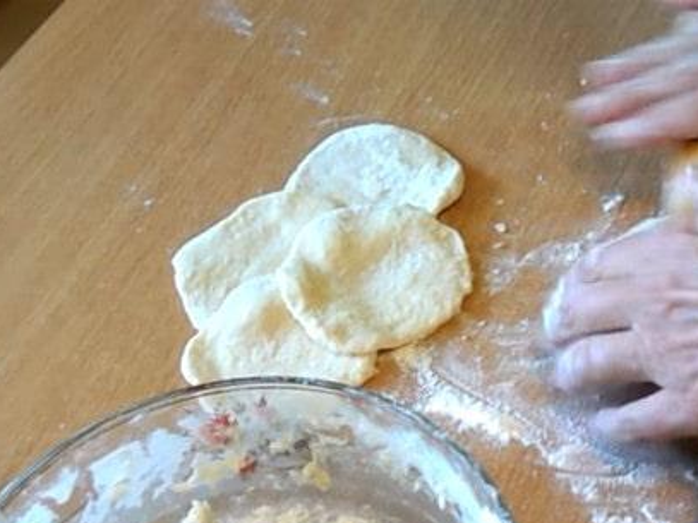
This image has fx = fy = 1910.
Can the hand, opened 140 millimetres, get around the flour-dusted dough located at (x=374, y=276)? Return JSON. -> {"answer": true}
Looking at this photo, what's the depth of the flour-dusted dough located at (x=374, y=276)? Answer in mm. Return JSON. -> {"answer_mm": 1123}
